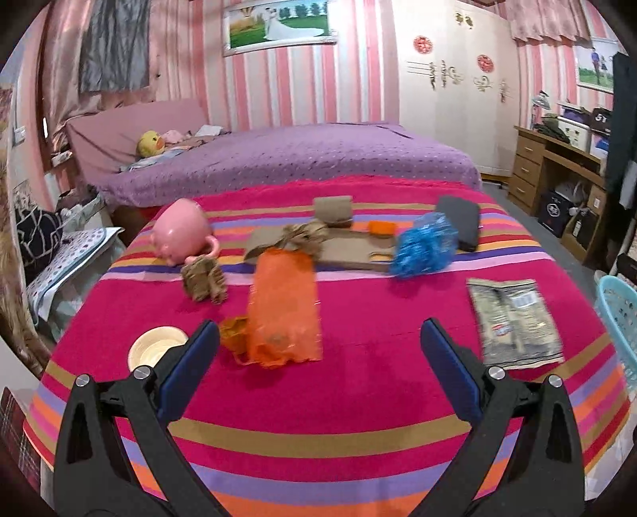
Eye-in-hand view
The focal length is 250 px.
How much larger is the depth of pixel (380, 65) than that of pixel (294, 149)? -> Approximately 1.122 m.
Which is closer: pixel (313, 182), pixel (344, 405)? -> Pixel (344, 405).
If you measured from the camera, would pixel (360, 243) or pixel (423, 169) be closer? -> Pixel (360, 243).
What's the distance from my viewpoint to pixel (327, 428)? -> Approximately 0.136 m.
